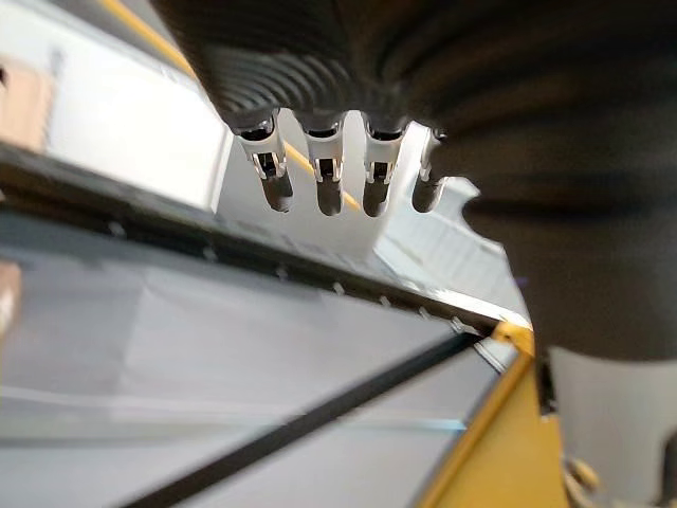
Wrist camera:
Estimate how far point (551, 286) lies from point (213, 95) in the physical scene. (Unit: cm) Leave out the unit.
9.3
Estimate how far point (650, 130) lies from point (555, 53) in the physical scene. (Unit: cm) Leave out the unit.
1.7
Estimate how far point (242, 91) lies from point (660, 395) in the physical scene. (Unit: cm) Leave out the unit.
11.2
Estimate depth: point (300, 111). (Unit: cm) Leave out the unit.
9.0
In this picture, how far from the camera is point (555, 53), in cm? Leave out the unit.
4.3
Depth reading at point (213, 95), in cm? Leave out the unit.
8.5
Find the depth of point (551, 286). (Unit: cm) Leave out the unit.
6.5
